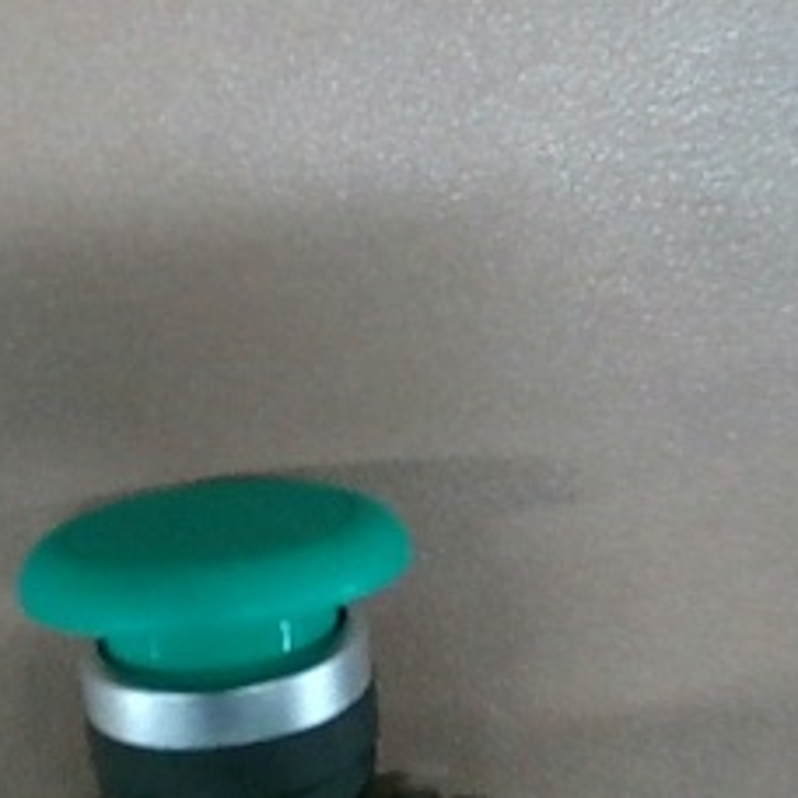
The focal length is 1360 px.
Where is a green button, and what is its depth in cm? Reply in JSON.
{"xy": [215, 582], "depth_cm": 12.4}
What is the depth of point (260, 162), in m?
0.148
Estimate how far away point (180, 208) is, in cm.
14.9
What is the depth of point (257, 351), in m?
0.151
